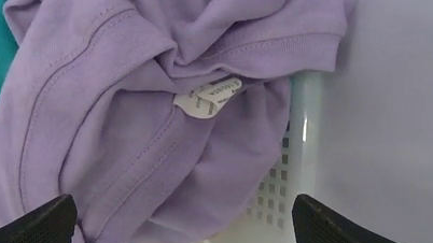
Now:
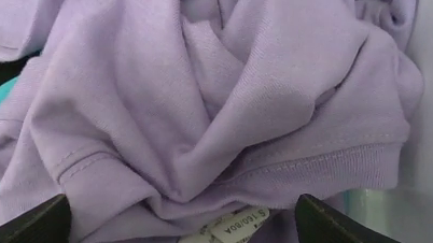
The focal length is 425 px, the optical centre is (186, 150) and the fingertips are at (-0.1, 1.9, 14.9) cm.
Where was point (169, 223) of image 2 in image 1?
[172, 80]
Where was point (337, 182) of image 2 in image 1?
[295, 61]
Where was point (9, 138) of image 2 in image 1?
out of view
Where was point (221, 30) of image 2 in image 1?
out of view
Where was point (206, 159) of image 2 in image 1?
[208, 26]
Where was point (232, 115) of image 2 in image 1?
out of view
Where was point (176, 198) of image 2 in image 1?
[178, 61]
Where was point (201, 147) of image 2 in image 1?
[205, 16]
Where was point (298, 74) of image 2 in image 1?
out of view
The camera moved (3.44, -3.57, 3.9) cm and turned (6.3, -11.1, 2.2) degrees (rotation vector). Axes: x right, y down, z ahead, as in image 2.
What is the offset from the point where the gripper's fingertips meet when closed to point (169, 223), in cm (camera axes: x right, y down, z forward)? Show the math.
Same point in image 1: (172, 80)
Lens distortion: small
Corrected for the turn = (172, 80) rotated by (-6.3, 11.1, -2.2) degrees = (253, 126)
Parallax in y = 126 - 223 = -97 px
Pixels from centre = 126 - 150 = -24 px
Depth = (focal length * move down - pixels from centre * move ahead) / parallax = (425 * (-3.57) - (-24) * 3.9) / (-97) = (-1517.25 - (-93.6)) / (-97) = -1423.65 / (-97) = 14.7 cm
Right of the camera = (x - centre x) * depth / focal length = (169 - 186) * 14.7 / 425 = -0.6 cm
Down from the camera = (y - centre y) * depth / focal length = (223 - 150) * 14.7 / 425 = 2.5 cm
Offset = (right, down, depth) - fingertips = (-0.6, 2.5, 14.7) - (-0.1, 1.9, 14.9) = (-0.5, 0.6, -0.2) cm
If I closed now, would that point be between the fingertips? yes
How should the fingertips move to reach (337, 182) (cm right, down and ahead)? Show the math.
Same point in image 1: (295, 61)
Lens distortion: small
Corrected for the turn = (295, 61) rotated by (-6.3, 11.1, -2.2) degrees = (383, 98)
Parallax in y = 98 - 182 = -84 px
Pixels from centre = 98 - 150 = -52 px
Depth = (focal length * move down - pixels from centre * move ahead) / parallax = (425 * (-3.57) - (-52) * 3.9) / (-84) = (-1517.25 - (-202.8)) / (-84) = -1314.45 / (-84) = 15.6 cm
Right of the camera = (x - centre x) * depth / focal length = (337 - 186) * 15.6 / 425 = 5.5 cm
Down from the camera = (y - centre y) * depth / focal length = (182 - 150) * 15.6 / 425 = 1.2 cm
Offset = (right, down, depth) - fingertips = (5.5, 1.2, 15.6) - (-0.1, 1.9, 14.9) = (5.6, -0.7, 0.7) cm
If I closed now, would that point be between the fingertips? no
